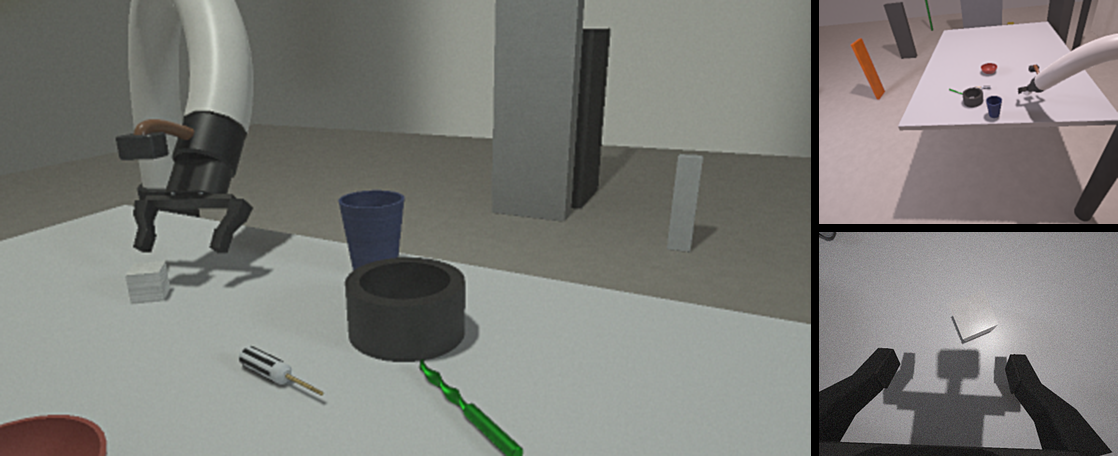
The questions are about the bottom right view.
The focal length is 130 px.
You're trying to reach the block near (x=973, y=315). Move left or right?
right

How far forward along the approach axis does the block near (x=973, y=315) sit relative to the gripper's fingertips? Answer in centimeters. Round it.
About 3 centimeters.

